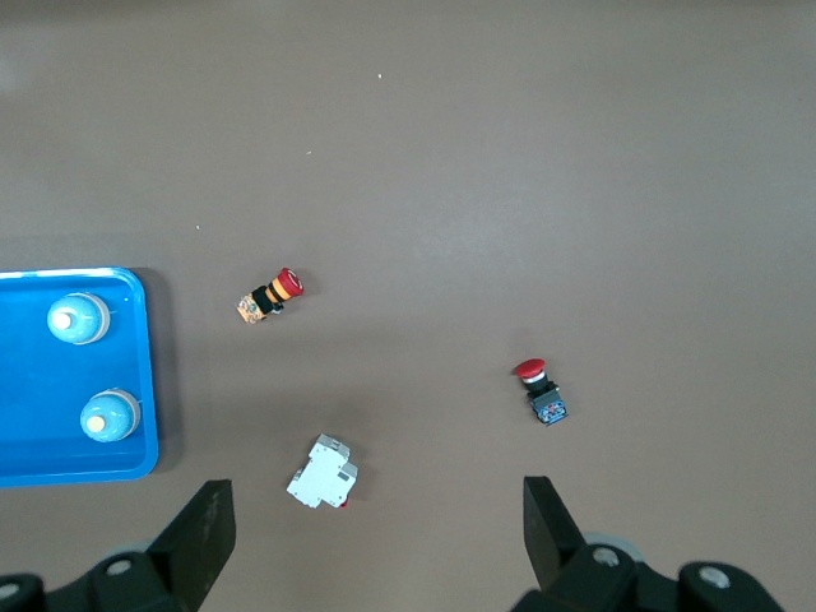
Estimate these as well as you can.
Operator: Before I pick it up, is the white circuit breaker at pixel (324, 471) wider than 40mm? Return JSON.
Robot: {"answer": true}
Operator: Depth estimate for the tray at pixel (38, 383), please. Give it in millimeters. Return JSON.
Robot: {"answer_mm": 627}
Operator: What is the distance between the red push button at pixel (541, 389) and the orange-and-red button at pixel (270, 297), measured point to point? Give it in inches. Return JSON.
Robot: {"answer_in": 13.8}
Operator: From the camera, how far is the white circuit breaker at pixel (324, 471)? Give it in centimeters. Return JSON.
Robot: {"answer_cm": 60.5}
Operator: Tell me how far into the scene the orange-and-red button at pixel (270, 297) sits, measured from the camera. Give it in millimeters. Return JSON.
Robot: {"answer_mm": 596}
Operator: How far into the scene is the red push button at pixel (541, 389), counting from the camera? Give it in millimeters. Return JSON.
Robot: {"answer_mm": 611}
